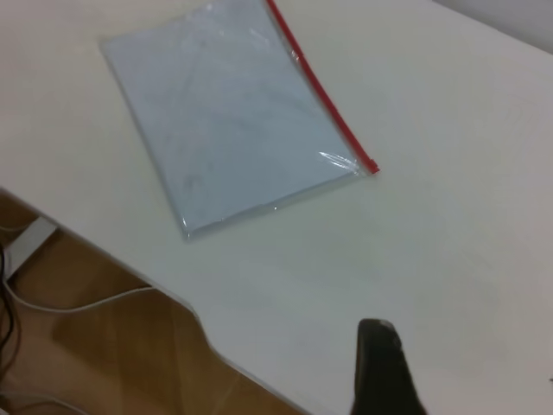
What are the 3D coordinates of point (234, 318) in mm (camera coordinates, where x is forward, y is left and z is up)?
(514, 36, -104)

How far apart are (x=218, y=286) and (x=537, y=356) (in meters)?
0.320

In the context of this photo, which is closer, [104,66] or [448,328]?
[448,328]

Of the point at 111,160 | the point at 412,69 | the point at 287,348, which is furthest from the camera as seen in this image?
the point at 412,69

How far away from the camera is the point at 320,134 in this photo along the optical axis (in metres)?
0.634

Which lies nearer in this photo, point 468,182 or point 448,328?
point 448,328

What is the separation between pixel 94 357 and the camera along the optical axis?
4.347ft

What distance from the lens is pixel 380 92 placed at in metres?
0.675

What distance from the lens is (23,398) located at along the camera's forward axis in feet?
4.160

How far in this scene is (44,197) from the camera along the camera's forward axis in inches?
22.33

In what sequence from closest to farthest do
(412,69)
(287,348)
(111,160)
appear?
(287,348), (111,160), (412,69)

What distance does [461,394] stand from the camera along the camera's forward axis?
1.623 feet

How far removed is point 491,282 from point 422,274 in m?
0.072

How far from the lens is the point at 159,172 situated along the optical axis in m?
0.592

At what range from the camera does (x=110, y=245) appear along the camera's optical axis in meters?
0.544

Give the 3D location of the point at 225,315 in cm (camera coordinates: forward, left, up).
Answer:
(51.6, 4.5, -10.1)

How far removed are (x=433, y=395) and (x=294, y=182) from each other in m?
0.261

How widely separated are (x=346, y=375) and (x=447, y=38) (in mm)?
491

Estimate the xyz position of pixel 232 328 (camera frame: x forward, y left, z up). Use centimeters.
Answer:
(51.0, 3.8, -11.3)

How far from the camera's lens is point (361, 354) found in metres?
0.107

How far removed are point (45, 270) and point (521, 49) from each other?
1.244 m

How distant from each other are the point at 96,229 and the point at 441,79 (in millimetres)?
470
